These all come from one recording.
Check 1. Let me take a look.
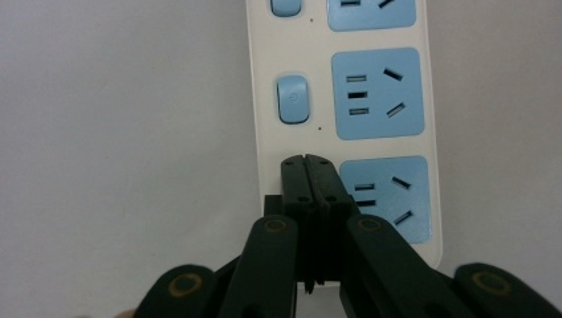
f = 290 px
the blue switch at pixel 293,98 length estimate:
0.018 m
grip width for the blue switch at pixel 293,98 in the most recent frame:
0.011 m
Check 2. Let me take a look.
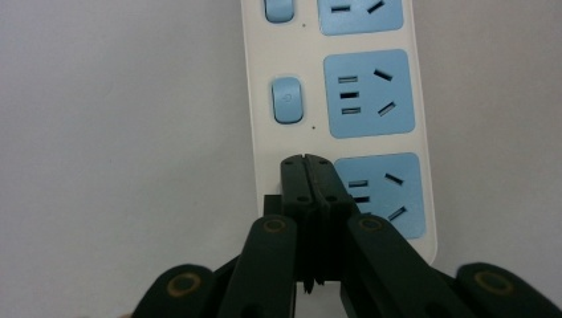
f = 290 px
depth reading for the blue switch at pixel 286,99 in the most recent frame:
0.116 m
